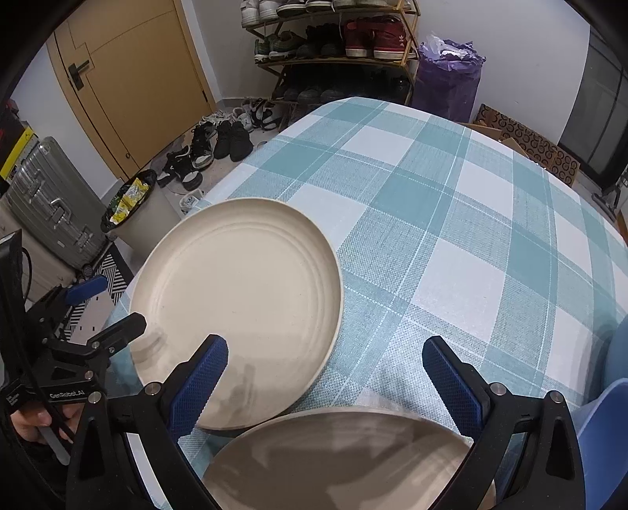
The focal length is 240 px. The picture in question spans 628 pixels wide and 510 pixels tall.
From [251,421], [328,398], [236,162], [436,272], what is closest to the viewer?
[251,421]

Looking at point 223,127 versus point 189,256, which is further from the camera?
point 223,127

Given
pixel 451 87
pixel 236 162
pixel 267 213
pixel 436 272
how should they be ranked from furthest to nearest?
1. pixel 236 162
2. pixel 451 87
3. pixel 267 213
4. pixel 436 272

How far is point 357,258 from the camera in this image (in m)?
0.198

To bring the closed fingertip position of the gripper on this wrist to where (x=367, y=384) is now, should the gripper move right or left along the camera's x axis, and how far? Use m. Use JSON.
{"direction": "right", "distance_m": 0.028}

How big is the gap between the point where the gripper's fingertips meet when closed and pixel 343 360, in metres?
0.043

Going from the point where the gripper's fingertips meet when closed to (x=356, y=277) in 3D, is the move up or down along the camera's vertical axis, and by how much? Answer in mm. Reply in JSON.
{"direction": "up", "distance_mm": 31}

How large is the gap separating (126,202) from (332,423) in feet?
2.850

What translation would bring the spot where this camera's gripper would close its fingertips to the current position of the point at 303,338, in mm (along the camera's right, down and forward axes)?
(-16, 11, 36)

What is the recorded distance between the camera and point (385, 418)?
4.44 inches

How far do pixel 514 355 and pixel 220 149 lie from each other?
131.7 cm

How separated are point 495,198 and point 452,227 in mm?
88

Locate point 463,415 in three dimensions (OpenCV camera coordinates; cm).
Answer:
(5.0, 5.3, 6.6)

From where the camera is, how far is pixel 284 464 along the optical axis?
4.65 inches

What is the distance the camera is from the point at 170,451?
1.55 inches

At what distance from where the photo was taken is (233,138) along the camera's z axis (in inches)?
39.67

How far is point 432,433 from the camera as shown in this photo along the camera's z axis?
0.344ft

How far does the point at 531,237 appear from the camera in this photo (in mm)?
191

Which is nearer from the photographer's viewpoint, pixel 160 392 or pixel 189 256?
pixel 160 392

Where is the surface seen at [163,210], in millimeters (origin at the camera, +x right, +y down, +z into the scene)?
(-532, -197, 645)

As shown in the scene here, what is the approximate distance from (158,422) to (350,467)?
124mm

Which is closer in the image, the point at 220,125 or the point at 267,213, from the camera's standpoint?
the point at 267,213

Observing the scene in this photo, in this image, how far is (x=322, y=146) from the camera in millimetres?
282

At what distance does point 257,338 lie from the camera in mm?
172

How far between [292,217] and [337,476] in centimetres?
19.9

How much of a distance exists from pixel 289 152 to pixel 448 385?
0.299 metres

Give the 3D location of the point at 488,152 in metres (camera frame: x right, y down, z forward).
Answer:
(0.240, -0.174, 0.262)
